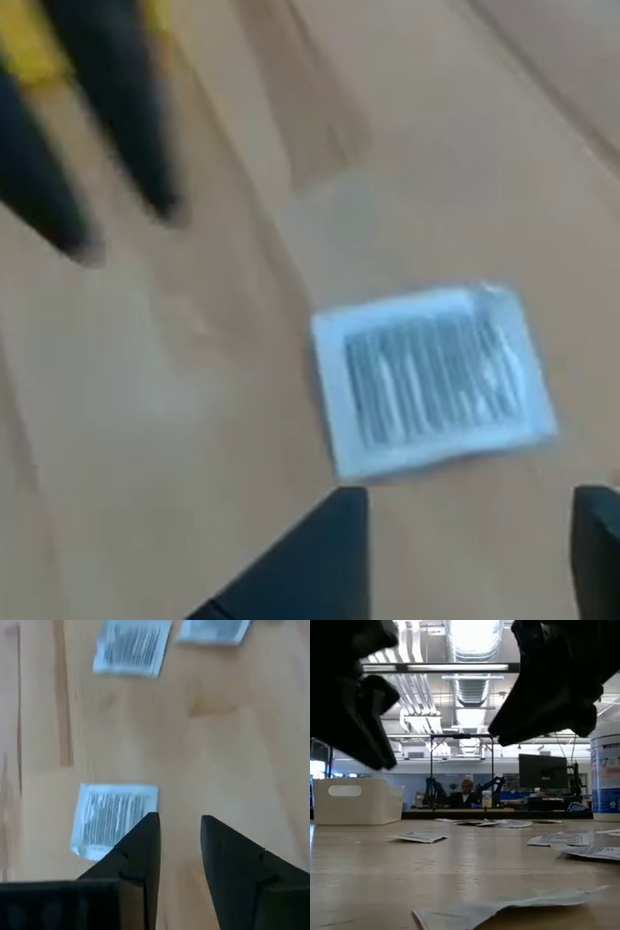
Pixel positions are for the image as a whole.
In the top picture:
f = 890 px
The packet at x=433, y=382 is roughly 57 mm across.
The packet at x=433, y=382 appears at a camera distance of 233 mm.
